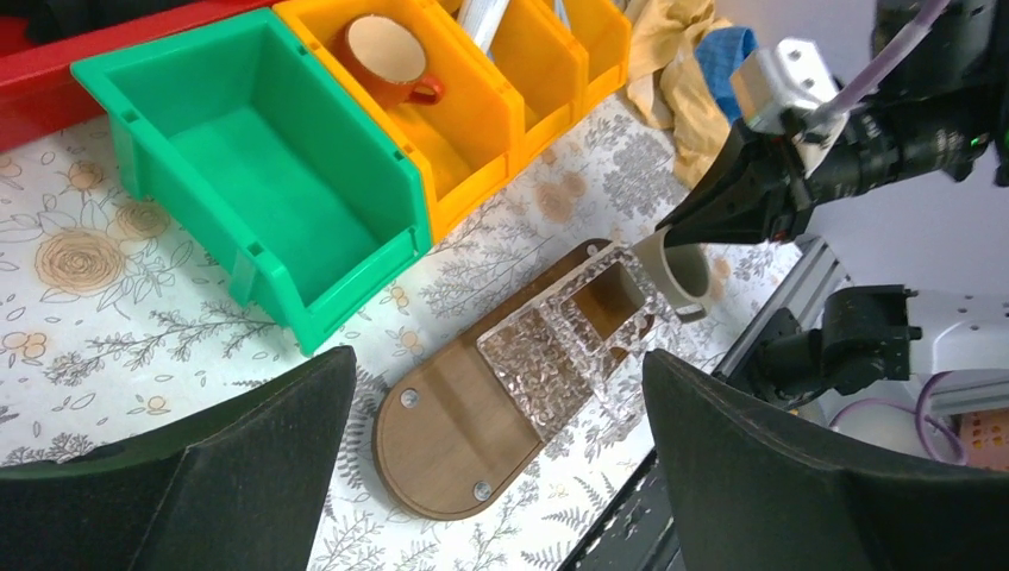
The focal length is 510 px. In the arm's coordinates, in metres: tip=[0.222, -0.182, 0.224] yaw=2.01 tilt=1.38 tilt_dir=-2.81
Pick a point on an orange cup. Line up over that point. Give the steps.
Orange cup: at (380, 52)
Going straight down, the gripper lands at: (335, 460)
Gap right in the picture ≈ -0.025 m (measured parallel to the ground, though from here the point appears right of the landing spot)
Gap up in the picture ≈ 0.283 m
Picture right, in the arm's axes = (cos(yaw), sin(yaw)) = (cos(2.01), sin(2.01)) = (-0.425, 0.905)
Picture up, in the arm's axes = (-sin(yaw), cos(yaw)) = (-0.905, -0.425)
Move = gap right × picture right + gap up × picture up = -0.025 × (-0.425, 0.905) + 0.283 × (-0.905, -0.425) = (-0.245, -0.143) m
New position = tip + move = (0.222, -0.182) + (-0.245, -0.143) = (-0.023, -0.325) m
Distance to move = √((-0.245)² + (-0.143)²) = 0.284 m
Lined up before moving (within 0.02 m)? 0.284 ≥ 0.02, so no
